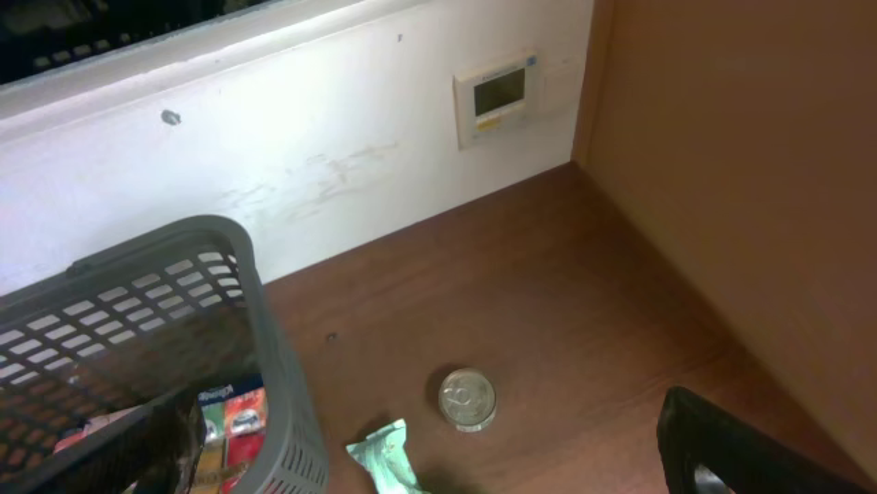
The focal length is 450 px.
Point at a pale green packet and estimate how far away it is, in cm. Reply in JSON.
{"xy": [378, 453], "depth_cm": 53.0}
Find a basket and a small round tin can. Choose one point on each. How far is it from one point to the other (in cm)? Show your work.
Basket: at (151, 321), depth ≈ 52.8 cm
Small round tin can: at (467, 395), depth ≈ 57.8 cm
Gap across the image ≈ 39.6 cm
Depth gap = 57.8 − 52.8 = 5.0 cm
Straight-line distance = √(gap across the image² + depth gap²) = √(39.6² + 5.0²) = 39.9 cm
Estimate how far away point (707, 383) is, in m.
0.585
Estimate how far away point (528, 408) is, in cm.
59.0
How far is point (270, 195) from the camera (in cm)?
62.4
